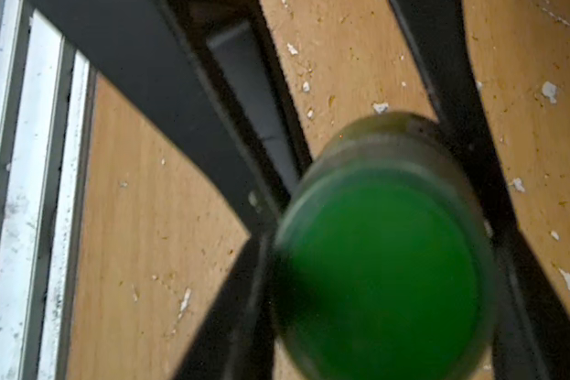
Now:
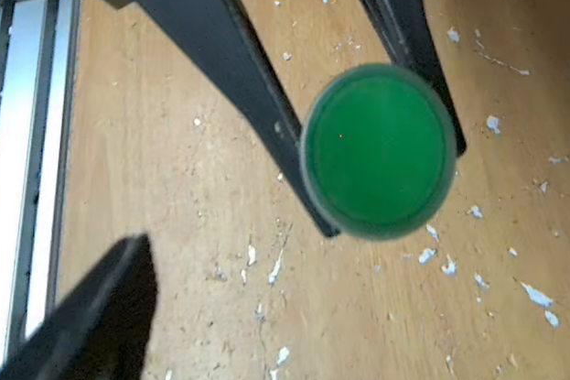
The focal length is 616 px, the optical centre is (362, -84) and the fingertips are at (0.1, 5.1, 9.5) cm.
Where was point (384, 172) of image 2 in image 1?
[389, 329]
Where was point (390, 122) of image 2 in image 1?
[396, 255]
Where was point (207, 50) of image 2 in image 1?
[155, 94]
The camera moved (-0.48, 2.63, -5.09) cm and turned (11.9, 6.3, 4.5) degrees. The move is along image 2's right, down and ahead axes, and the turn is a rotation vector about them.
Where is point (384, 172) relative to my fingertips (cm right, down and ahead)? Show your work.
In image 1: (389, 329)
Lens distortion: small
Corrected for the turn = (389, 329) rotated by (-11.9, -6.3, -4.5) degrees = (364, 545)
Parallax in y = 545 - 172 = 373 px
Pixels from centre = 545 - (-84) = 629 px
Depth = (focal length · move down - pixels from centre · move ahead) / parallax = (616 · 2.63 - 629 · (-5.09)) / 373 = (1620.08 - (-3201.61)) / 373 = 4821.69 / 373 = 12.9 cm
Right of the camera ≈ 0.5 cm
Down from the camera ≈ 5.0 cm
Offset = (right, down, depth) - fingertips = (0.5, 5.0, 12.9) - (0.1, 5.1, 9.5) = (0.4, -0.1, 3.4) cm
Is that point where the fingertips would close? no
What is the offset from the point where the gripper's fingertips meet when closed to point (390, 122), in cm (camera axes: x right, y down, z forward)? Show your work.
In image 1: (396, 255)
Lens distortion: small
Corrected for the turn = (396, 255) rotated by (-11.9, -6.3, -4.5) degrees = (364, 443)
Parallax in y = 443 - 122 = 321 px
Pixels from centre = 443 - (-84) = 527 px
Depth = (focal length · move down - pixels from centre · move ahead) / parallax = (616 · 2.63 - 527 · (-5.09)) / 321 = (1620.08 - (-2682.43)) / 321 = 4302.51 / 321 = 13.4 cm
Right of the camera ≈ 0.6 cm
Down from the camera ≈ 4.2 cm
Offset = (right, down, depth) - fingertips = (0.6, 4.2, 13.4) - (0.1, 5.1, 9.5) = (0.5, -0.9, 3.9) cm
Is that point where the fingertips would close? no
